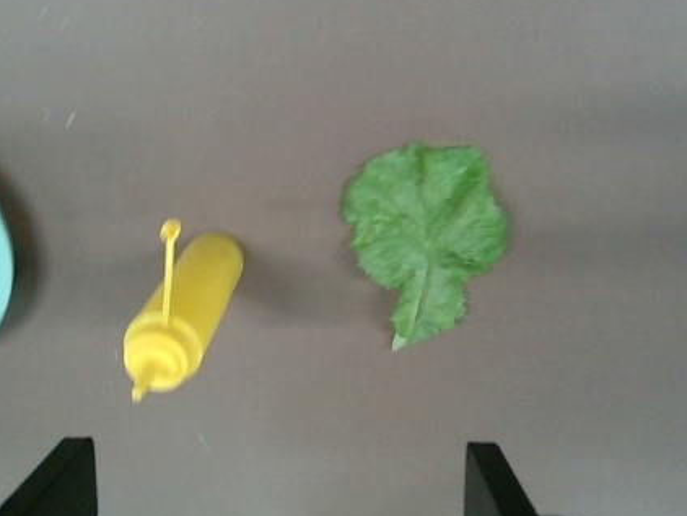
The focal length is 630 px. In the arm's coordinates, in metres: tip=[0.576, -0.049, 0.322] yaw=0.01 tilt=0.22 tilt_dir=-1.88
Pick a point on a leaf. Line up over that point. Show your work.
Leaf: pixel (424, 215)
Spot straight below the gripper: (338, 170)
Offset right in the picture: about 0.064 m
Offset up in the picture: about -0.033 m
Picture right, in the arm's axes = (cos(yaw), sin(yaw)) = (cos(0.01), sin(0.01)) = (1.000, 0.010)
Picture up, in the arm's axes = (-sin(yaw), cos(yaw)) = (-0.010, 1.000)
Move = offset right * picture right + offset up * picture up = 0.064 * (1.000, 0.010) + (-0.033) * (-0.010, 1.000) = (0.064, -0.032) m
Target = tip + move = (0.576, -0.049) + (0.064, -0.032) = (0.640, -0.081) m
Length of the move = sqrt(0.064^2 + (-0.032)^2) = 0.072 m
Lined up before moving (within 0.02 m)? 0.072 >= 0.02, so no
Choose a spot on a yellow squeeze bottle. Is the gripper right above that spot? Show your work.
Yellow squeeze bottle: pixel (170, 334)
Spot straight below the gripper: (338, 170)
Offset right in the picture: about -0.092 m
Offset up in the picture: about -0.065 m
Picture right, in the arm's axes = (cos(yaw), sin(yaw)) = (cos(0.01), sin(0.01)) = (1.000, 0.010)
Picture up, in the arm's axes = (-sin(yaw), cos(yaw)) = (-0.010, 1.000)
Move = offset right * picture right + offset up * picture up = -0.092 * (1.000, 0.010) + (-0.065) * (-0.010, 1.000) = (-0.091, -0.066) m
Target = tip + move = (0.576, -0.049) + (-0.091, -0.066) = (0.485, -0.115) m
Length of the move = sqrt((-0.091)^2 + (-0.066)^2) = 0.112 m
Lined up (within 0.02 m)? 0.112 >= 0.02, so no
